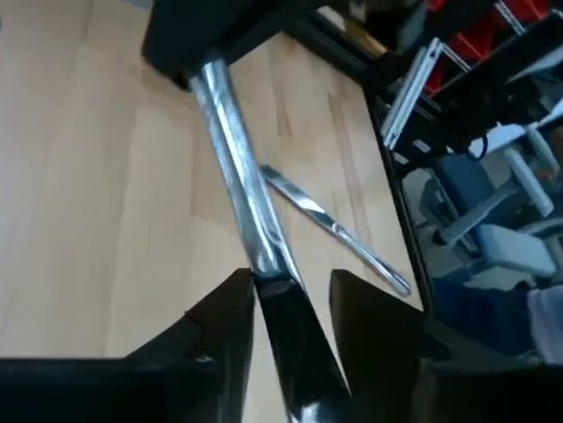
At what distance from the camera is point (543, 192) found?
128.1cm

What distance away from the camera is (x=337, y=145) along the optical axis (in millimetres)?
440

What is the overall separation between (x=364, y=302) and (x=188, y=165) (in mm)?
219

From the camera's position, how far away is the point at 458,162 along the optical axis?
1586mm

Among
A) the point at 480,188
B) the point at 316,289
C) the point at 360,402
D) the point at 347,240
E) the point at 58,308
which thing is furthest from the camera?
the point at 480,188

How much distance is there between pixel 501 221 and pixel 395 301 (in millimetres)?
1564

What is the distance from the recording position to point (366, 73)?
558mm

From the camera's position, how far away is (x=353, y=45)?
561 millimetres

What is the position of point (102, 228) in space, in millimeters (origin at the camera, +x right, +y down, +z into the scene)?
(-102, 10, 209)

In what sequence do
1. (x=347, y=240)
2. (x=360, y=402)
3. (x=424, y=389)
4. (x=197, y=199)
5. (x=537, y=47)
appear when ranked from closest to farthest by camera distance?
(x=424, y=389) → (x=360, y=402) → (x=197, y=199) → (x=347, y=240) → (x=537, y=47)

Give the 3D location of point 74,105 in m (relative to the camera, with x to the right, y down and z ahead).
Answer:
(-0.132, -0.068, 0.231)

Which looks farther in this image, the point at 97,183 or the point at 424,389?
the point at 97,183

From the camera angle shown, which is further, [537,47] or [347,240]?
[537,47]

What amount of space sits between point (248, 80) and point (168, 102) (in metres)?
0.112

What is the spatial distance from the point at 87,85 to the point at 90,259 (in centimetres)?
12.3

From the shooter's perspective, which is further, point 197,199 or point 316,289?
point 316,289

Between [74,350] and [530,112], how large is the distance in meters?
0.693

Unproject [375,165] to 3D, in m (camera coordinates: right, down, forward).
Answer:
(0.116, -0.058, 0.485)

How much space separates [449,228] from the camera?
4.850 feet

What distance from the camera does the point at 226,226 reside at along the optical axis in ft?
0.901

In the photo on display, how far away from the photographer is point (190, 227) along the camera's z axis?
9.92 inches

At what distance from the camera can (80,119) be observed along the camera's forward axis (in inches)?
9.05

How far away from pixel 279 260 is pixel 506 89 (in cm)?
67.7
